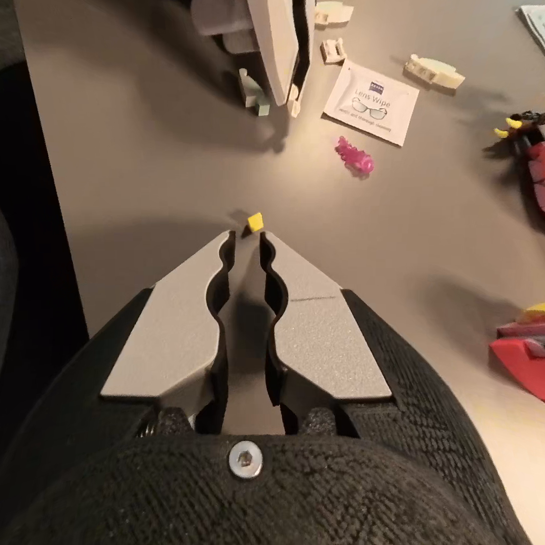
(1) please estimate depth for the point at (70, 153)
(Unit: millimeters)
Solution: ~150 millimeters
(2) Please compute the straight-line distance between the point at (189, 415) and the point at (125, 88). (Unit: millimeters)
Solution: ~190 millimeters
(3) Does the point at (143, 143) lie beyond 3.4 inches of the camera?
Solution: yes
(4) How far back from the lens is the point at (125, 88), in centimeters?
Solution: ~16.6 centimeters
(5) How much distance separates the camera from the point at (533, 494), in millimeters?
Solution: ~150 millimeters
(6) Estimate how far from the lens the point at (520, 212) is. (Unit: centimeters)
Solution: ~19.0 centimeters
